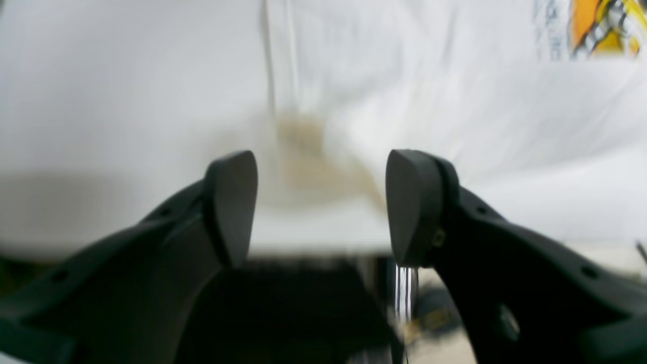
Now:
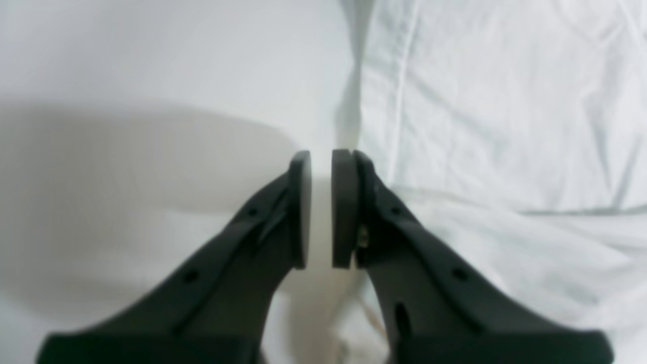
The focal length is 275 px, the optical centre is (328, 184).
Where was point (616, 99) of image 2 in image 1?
out of view
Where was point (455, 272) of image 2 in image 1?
on the gripper
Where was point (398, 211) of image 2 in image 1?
on the gripper
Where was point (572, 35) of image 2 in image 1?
out of view
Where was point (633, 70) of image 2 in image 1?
out of view
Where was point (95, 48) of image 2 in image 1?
out of view
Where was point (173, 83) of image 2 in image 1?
out of view
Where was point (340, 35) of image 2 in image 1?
out of view
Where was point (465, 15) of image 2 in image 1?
out of view
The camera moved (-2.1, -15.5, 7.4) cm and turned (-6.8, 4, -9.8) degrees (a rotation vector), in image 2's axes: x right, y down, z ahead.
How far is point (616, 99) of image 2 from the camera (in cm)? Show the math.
In image 1: out of view, so can't triangulate
Depth ~ 14.7 cm
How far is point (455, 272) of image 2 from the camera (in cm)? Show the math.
In image 1: it moves with the camera, so can't triangulate
Depth ~ 6.3 cm
